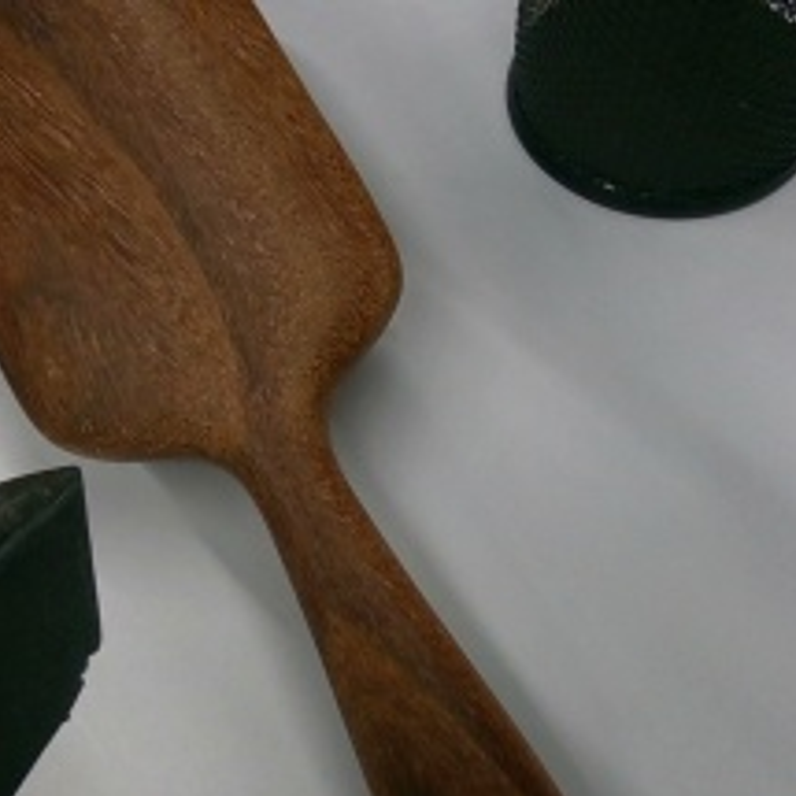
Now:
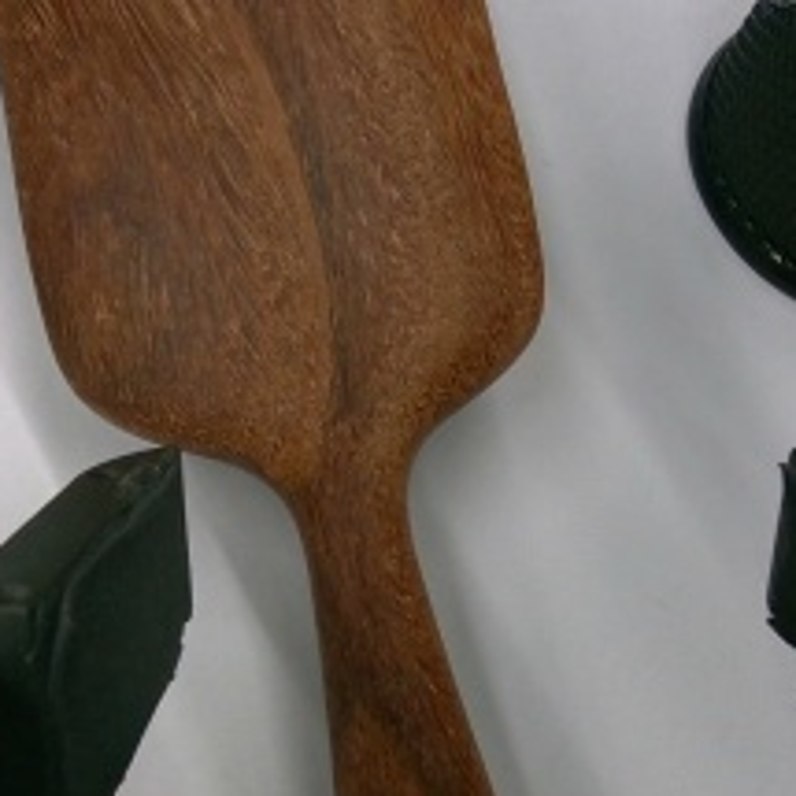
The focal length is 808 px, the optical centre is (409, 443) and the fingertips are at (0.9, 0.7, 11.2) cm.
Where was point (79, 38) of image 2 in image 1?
out of view
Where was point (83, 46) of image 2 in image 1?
out of view
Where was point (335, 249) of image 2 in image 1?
[214, 268]
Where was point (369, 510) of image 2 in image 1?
[296, 456]
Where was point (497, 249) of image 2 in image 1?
[345, 233]
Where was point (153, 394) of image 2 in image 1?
[106, 418]
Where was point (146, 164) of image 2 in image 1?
[58, 253]
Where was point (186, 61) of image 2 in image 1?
[70, 172]
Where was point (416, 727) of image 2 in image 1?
[382, 618]
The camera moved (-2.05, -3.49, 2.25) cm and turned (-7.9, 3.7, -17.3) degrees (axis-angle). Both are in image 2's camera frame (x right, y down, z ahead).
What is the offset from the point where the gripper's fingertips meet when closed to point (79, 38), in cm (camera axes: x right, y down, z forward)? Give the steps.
Match in image 1: out of view, so can't triangulate
Depth by eye ≈ 12.1 cm
Right of the camera = (x - centre x) · depth / focal length = (79 - 409) · 12.1 / 808 = -4.9 cm
Down from the camera = (y - centre y) · depth / focal length = (38 - 443) · 12.1 / 808 = -6.1 cm
From the fingertips = (right, down, depth) - fingertips = (-4.9, -6.1, 12.1) - (0.9, 0.7, 11.2) = (-5.8, -6.8, 0.9) cm
Would closing now pinch that exact spot? no
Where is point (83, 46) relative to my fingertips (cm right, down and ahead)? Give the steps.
Match in image 1: out of view, so can't triangulate
Depth by eye ≈ 12.1 cm
Right of the camera = (x - centre x) · depth / focal length = (83 - 409) · 12.1 / 808 = -4.9 cm
Down from the camera = (y - centre y) · depth / focal length = (46 - 443) · 12.1 / 808 = -5.9 cm
From the fingertips = (right, down, depth) - fingertips = (-4.9, -5.9, 12.1) - (0.9, 0.7, 11.2) = (-5.8, -6.6, 0.9) cm
Would closing now pinch that exact spot? no
